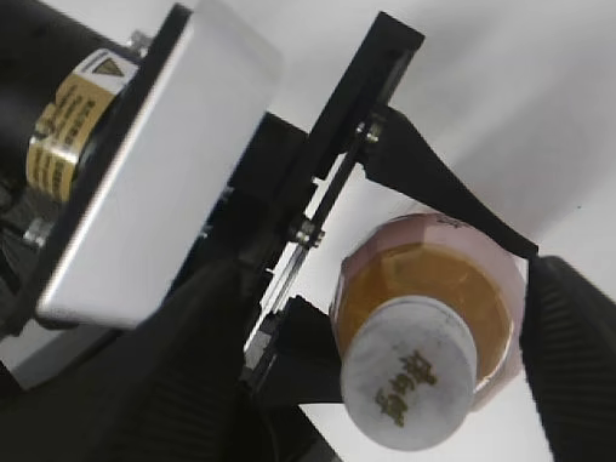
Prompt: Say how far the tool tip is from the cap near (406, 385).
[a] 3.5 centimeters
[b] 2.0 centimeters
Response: [b]

